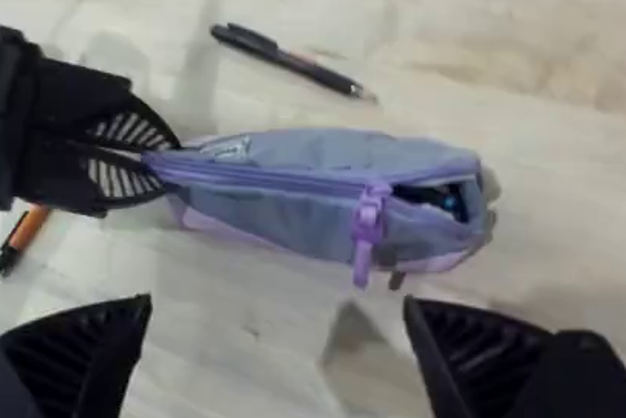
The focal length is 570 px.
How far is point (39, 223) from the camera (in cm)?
49.2
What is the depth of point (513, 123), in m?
0.364
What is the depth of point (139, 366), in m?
0.448
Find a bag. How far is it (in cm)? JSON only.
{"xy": [294, 188], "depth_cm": 31.2}
